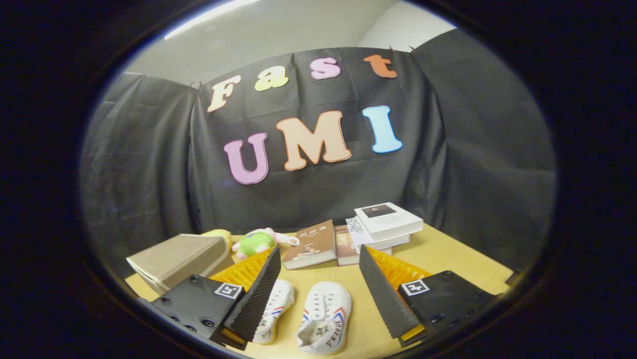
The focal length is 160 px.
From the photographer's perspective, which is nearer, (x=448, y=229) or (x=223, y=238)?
(x=223, y=238)

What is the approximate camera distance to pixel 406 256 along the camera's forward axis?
0.42 metres

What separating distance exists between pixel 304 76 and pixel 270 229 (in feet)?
3.61

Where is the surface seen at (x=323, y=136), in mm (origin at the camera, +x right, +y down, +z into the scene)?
(4, -325, 903)

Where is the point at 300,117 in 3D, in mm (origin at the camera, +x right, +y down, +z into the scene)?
(-134, -472, 905)

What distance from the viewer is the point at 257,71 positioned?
3.003ft

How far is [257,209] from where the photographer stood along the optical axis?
96.6cm

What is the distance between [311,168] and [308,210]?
0.919ft

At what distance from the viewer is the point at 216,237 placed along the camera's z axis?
34.8 cm

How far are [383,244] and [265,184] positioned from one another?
774 millimetres

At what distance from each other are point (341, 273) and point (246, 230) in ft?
2.66

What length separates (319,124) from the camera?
89.9 centimetres

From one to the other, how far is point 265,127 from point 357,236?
34.79 inches

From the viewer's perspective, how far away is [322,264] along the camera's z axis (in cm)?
46.1

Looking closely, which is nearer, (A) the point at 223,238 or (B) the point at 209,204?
(A) the point at 223,238

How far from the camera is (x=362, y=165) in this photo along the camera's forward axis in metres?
0.90

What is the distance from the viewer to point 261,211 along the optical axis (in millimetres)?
965

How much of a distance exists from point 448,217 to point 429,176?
14.30 inches

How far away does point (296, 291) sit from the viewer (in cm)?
33.3

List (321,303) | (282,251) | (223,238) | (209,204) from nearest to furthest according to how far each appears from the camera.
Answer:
(321,303) < (223,238) < (282,251) < (209,204)

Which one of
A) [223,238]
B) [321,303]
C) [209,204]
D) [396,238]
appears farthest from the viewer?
[209,204]

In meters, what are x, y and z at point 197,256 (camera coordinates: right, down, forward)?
(-0.263, 0.170, 0.236)

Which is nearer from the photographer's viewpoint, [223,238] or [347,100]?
[223,238]
